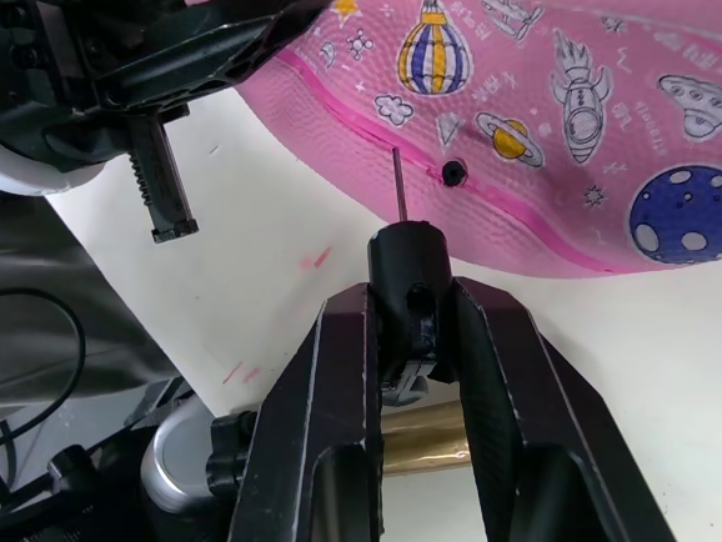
[request] In terms of distance from the camera, does the spot at pixel (355, 179) exceed the spot at pixel (691, 473)? Write 1 for yes and 0 for no.
[reply] 0
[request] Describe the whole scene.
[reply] A black gripper holds a dark cylindrical object with a thin metal tip over a white surface with a few red marks. Beyond it lies a pink item printed with space-themed drawings, with a small black part by its edge, and a gold-coloured object sits beneath the gripper. Other black robotic equipment and a cable are visible on the left.
[request] how far is the pale worktop located at (276, 242) from the pink bag located at (613, 118) in real life
[reply] My estimate is 0.210 m.
[request] Along the camera's optical axis, how much farther is the pale worktop located at (276, 242) than the pink bag located at (613, 118)?
[reply] Roughly 0.181 m farther from the camera.
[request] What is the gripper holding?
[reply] It is holding a black cylindrical object with a thin metal rod sticking out of its end.
[request] Determine whether the spot at pixel (10, 0) is positioned at a distance of less than 0.083 m from the camera. Write 1 for yes and 0 for no.
[reply] 0
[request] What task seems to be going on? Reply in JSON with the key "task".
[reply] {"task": "handling a black cylindrical tool with a thin metal tip near a small black part"}
